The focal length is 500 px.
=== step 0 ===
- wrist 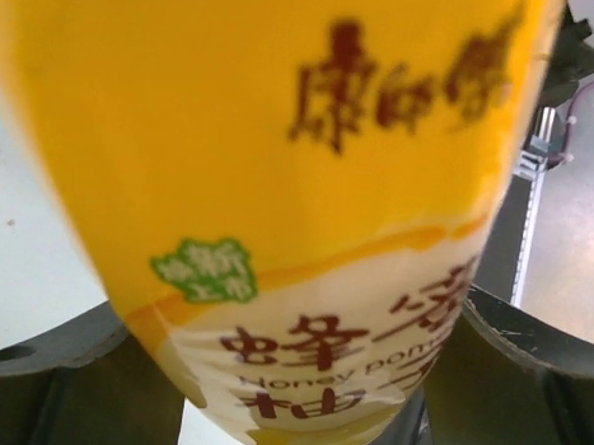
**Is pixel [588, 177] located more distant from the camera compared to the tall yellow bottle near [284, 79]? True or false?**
True.

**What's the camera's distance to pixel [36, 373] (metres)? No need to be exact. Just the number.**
0.07

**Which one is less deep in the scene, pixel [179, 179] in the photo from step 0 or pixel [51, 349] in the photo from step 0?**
pixel [179, 179] in the photo from step 0

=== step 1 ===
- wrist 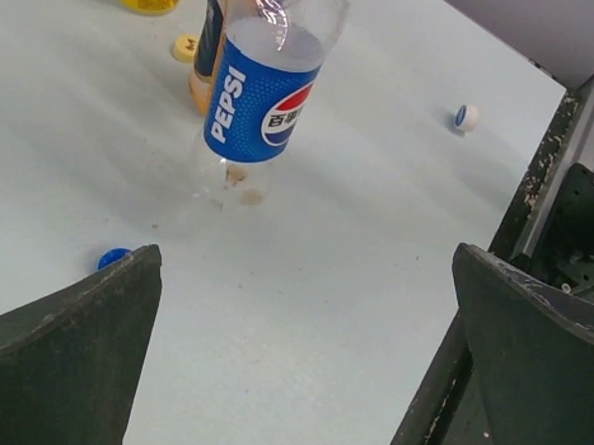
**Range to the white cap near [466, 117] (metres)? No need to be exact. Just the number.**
0.53

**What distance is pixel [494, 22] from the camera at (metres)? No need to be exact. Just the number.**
0.72

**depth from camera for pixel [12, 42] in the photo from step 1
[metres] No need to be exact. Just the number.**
0.45

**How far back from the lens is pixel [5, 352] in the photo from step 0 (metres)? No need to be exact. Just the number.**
0.08

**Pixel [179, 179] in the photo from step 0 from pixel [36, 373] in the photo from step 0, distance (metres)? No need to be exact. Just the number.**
0.03

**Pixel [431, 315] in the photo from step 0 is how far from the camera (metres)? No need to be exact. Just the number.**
0.08

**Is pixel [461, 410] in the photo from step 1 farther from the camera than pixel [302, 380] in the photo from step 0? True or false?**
True.

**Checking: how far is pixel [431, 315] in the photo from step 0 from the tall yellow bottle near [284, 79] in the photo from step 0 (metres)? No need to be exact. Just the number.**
0.05

